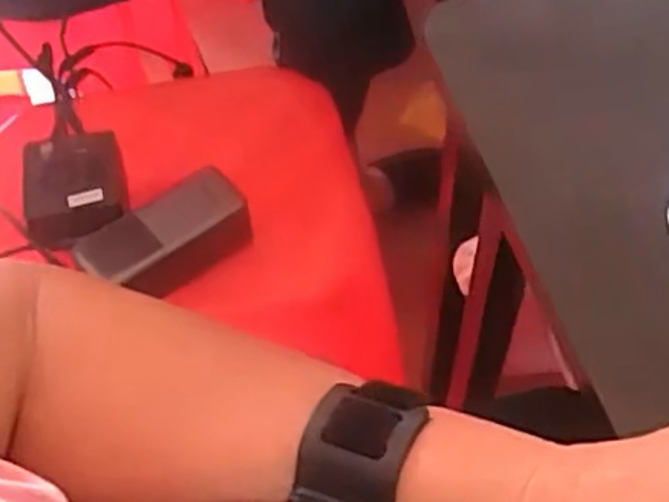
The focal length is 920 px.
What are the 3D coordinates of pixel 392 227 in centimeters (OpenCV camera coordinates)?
(7.0, -2.9, 110.1)

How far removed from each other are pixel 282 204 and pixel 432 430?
0.44m

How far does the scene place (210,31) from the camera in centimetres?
142.8

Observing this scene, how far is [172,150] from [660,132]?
0.49 metres

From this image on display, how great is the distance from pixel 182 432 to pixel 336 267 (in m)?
0.39

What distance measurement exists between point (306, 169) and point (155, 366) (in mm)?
422

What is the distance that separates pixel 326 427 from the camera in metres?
0.30

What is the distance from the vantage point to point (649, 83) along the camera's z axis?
0.42 metres

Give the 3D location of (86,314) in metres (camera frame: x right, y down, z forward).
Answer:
(-0.095, 0.024, 0.357)

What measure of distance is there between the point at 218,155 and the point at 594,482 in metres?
0.56

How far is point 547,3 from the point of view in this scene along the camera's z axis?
44.8 cm

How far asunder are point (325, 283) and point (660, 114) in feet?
1.12

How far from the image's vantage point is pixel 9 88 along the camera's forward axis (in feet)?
4.60

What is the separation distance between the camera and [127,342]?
349 mm

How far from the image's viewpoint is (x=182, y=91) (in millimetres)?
845

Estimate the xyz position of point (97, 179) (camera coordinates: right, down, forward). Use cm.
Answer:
(-18.2, -5.5, 70.9)

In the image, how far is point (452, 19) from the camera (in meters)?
0.45

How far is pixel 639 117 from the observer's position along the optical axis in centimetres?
41.3
